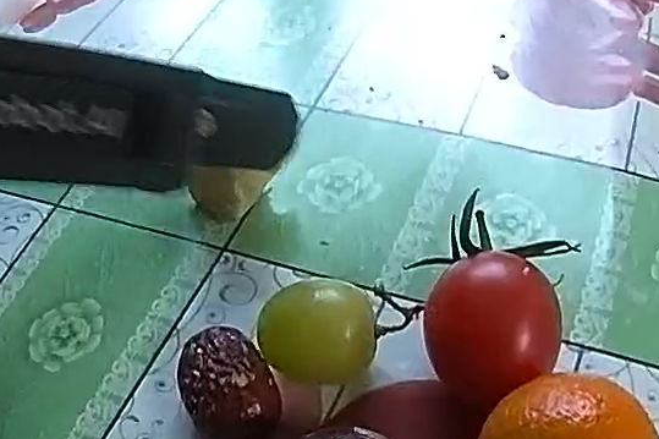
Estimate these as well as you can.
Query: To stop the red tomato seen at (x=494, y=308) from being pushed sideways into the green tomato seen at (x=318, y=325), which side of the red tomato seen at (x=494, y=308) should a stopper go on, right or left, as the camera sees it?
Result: Left.
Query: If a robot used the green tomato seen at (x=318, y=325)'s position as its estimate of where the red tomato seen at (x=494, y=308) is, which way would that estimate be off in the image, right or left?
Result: Left.
